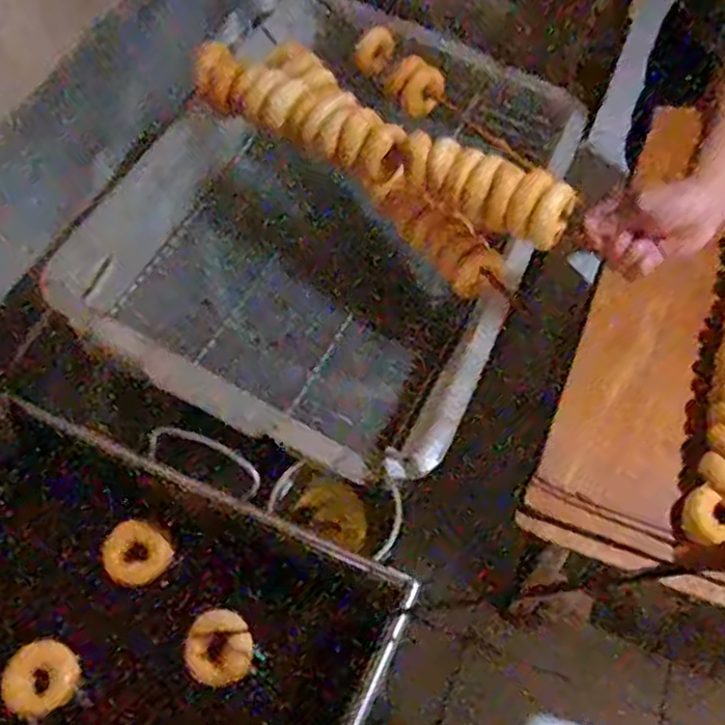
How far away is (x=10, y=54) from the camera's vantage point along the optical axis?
0.841 m

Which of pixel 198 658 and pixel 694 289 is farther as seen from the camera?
pixel 694 289

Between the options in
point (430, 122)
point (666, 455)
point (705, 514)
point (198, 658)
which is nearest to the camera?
point (198, 658)

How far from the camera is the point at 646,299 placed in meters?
0.937

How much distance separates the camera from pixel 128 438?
776mm

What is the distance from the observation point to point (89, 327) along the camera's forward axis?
2.631 feet

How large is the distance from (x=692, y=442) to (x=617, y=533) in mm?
132

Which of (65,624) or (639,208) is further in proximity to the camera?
(639,208)

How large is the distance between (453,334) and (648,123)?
439 mm

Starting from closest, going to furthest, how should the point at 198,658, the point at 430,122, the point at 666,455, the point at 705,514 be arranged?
the point at 198,658
the point at 705,514
the point at 666,455
the point at 430,122

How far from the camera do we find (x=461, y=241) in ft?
2.843

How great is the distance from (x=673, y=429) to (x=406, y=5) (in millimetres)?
714

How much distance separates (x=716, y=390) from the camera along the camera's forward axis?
2.683 ft

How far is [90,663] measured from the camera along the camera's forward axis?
0.742 metres

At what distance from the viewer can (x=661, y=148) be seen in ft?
3.414

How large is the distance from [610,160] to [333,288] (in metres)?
0.467

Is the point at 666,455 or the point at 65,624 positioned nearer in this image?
the point at 65,624

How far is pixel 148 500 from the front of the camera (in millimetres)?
789

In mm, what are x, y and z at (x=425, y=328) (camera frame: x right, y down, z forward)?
(76, -41, 894)

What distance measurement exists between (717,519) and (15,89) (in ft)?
2.968

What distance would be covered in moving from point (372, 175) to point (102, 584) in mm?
545

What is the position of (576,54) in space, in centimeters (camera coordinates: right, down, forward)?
(29.0, -41.7, 101.0)

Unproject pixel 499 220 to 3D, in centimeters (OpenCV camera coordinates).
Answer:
(14.5, -15.0, 78.4)
